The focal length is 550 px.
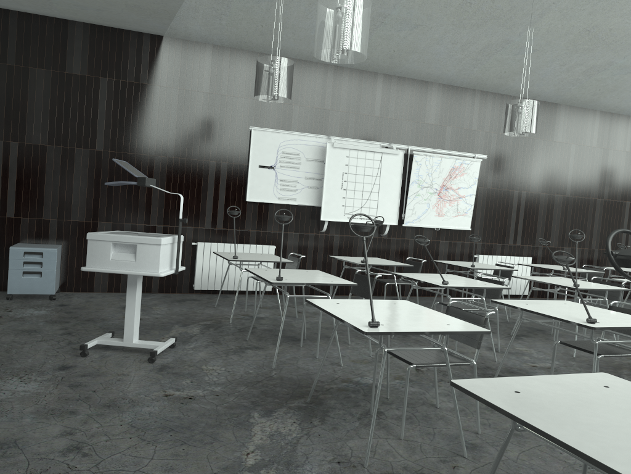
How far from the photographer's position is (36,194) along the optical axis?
6.47 m

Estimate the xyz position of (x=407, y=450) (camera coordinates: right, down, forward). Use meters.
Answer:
(0.47, 1.11, 2.83)

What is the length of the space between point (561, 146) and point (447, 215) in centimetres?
251

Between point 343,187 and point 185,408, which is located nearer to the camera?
point 185,408

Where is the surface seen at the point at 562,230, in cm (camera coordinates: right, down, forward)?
(418, -11, 925)

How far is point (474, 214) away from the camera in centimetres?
862

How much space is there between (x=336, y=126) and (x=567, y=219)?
443cm

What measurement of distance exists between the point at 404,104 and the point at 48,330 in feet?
18.6

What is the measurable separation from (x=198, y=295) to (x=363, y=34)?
4.45m

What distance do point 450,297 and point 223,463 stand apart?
270 cm

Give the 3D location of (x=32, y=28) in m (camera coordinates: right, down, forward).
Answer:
(-3.31, -2.44, 6.40)

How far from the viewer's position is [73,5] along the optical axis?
5569 mm

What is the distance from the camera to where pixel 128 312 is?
419 cm

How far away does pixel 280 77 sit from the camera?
5147 millimetres

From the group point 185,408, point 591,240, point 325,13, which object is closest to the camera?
point 185,408

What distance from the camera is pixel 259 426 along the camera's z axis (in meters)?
3.00

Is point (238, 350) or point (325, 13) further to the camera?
point (238, 350)

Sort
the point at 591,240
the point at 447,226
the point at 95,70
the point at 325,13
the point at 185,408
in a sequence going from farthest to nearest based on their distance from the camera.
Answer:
the point at 591,240 → the point at 447,226 → the point at 95,70 → the point at 325,13 → the point at 185,408

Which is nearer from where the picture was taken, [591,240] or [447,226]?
[447,226]

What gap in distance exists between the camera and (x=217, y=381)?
3704 mm

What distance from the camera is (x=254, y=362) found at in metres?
4.22

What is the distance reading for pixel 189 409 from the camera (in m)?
3.18

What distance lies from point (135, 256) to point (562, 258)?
9.66 feet
